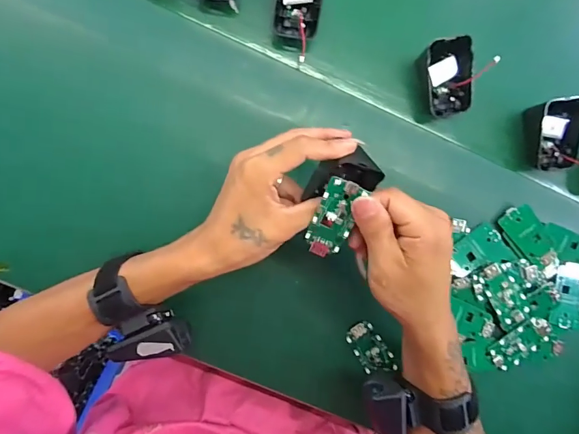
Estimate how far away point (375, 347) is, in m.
0.384
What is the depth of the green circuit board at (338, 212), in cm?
29.9
